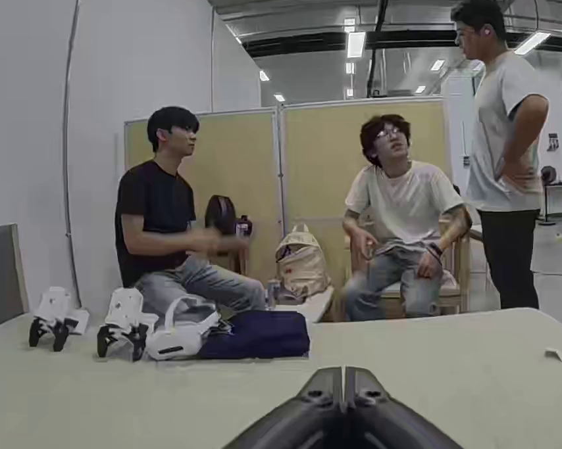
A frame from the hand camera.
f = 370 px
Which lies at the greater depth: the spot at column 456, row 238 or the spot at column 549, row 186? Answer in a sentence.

Of the spot at column 456, row 238 and the spot at column 549, row 186, the one farther from the camera is the spot at column 549, row 186.

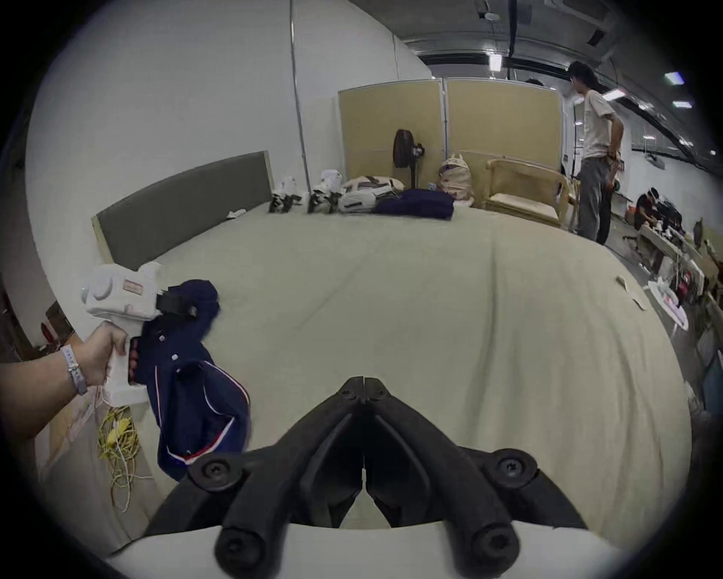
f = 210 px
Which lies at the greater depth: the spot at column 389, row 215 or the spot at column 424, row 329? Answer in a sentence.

Of the spot at column 389, row 215 and the spot at column 424, row 329, the one farther from the camera is the spot at column 389, row 215.

